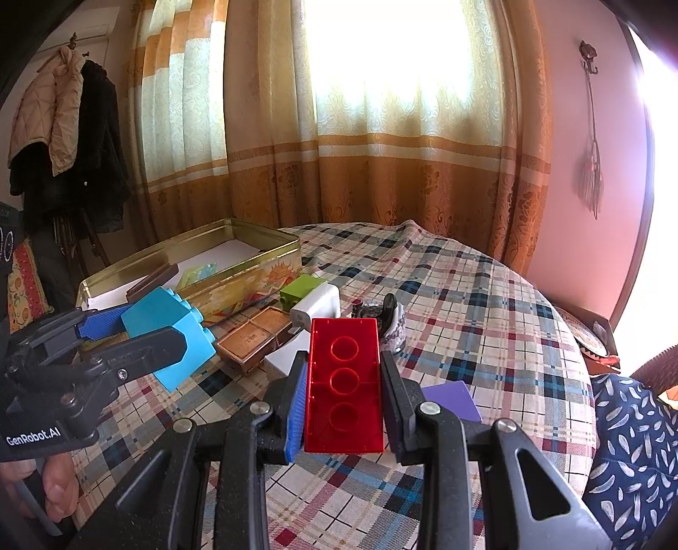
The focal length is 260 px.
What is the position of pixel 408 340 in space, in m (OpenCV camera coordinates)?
(0.059, 0.043, 0.223)

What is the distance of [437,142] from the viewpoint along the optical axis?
1.764 feet

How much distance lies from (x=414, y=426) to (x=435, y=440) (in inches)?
0.44

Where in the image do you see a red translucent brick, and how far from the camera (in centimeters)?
[344, 380], 10.9 centimeters

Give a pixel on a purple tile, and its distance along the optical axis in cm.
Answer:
(451, 400), 14.2 cm

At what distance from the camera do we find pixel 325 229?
0.471 meters

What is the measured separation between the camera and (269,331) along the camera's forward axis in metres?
0.215

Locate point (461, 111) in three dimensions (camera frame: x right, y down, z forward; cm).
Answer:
(32.5, -49.0, 52.7)

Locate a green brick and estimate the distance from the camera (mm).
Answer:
(298, 291), 245 mm

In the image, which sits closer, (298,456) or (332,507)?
(332,507)

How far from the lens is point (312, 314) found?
0.209m

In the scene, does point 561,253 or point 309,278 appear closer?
point 309,278

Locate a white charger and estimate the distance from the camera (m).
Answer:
(315, 306), 0.214 m

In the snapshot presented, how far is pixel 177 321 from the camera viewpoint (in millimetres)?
113

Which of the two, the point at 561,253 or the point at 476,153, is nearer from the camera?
the point at 476,153

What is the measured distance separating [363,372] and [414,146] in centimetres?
66.2

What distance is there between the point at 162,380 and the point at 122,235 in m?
1.816

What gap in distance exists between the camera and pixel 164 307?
125 millimetres

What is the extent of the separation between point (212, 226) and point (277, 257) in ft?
0.639

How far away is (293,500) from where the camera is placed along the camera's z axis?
4.18 inches

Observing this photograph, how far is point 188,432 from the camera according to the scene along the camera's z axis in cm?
6.1

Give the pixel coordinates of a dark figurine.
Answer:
[381,317]
